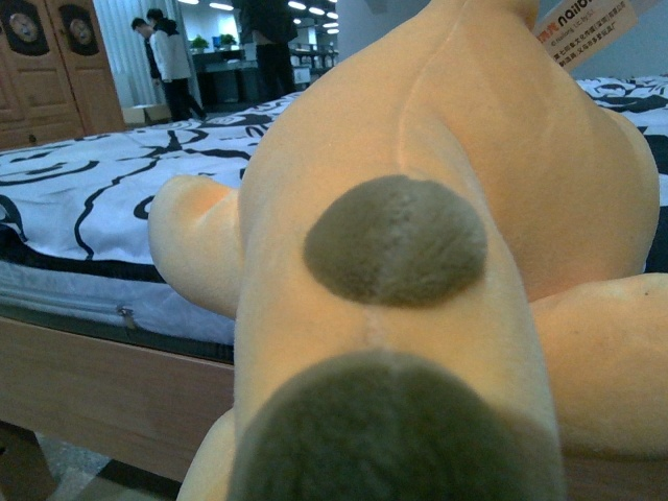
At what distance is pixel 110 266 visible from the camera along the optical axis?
35.2cm

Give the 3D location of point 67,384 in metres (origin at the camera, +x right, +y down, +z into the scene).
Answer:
(-0.285, 0.138, 0.439)

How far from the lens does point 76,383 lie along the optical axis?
43.2 cm

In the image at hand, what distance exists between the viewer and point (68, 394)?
1.462ft

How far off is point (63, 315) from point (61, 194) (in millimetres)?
117

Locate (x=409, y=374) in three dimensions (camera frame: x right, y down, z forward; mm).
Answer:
(19, 29, 103)

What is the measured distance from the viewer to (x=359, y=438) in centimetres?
10.1

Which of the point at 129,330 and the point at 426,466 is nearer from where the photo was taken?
the point at 426,466

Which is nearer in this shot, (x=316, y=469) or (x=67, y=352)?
(x=316, y=469)

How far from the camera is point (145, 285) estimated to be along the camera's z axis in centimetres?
34.2

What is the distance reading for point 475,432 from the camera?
0.326 feet

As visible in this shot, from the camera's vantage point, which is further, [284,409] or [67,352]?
[67,352]

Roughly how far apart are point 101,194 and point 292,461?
0.369 metres

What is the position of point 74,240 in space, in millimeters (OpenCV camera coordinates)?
(-229, -13, 363)

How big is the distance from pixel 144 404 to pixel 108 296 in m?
0.114

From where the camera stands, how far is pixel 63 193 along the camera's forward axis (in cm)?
39.0

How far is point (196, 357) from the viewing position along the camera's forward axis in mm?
350

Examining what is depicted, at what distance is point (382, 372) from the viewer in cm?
10.3

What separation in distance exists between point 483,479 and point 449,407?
0.018m

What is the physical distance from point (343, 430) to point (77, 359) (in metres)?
0.413
